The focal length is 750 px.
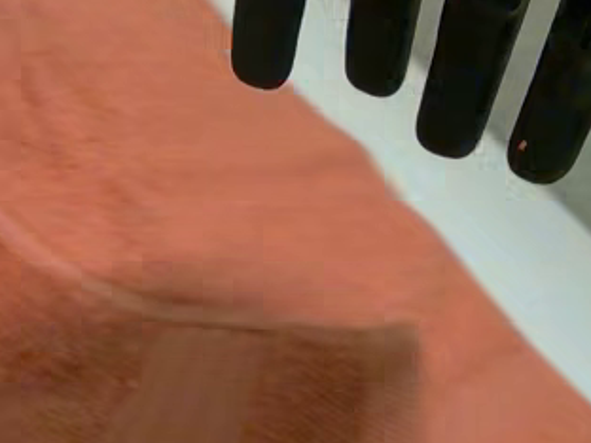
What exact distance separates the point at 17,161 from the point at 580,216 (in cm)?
50.3

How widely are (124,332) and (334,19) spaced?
1.586 ft

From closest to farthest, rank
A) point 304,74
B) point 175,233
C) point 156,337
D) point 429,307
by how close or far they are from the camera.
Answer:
point 156,337 → point 175,233 → point 429,307 → point 304,74

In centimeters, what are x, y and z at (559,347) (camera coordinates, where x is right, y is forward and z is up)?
(13.9, 39.5, -6.7)

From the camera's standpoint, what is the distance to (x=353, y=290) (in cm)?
29.9

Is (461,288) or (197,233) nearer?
(197,233)

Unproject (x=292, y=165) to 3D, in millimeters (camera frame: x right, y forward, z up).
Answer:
(-2, 353, 25)

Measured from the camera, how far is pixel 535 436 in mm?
297

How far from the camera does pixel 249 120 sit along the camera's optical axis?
362 mm

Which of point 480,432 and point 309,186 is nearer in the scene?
point 480,432

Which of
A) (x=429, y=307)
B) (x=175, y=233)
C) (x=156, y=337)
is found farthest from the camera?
(x=429, y=307)

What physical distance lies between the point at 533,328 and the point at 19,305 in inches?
11.23

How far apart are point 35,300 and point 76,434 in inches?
1.87

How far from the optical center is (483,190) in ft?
1.747

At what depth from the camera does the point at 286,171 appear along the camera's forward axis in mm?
344

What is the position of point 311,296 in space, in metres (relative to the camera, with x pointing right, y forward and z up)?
(0.006, 0.279, -0.028)

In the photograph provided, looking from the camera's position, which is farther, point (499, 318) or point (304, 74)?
point (304, 74)

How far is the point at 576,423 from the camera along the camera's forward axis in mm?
322

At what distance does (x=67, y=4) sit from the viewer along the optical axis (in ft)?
1.109

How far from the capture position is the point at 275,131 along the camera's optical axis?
36.9 centimetres

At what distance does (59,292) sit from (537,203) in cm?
46.1

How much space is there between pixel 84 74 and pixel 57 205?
86 mm

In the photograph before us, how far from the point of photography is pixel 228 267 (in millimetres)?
262
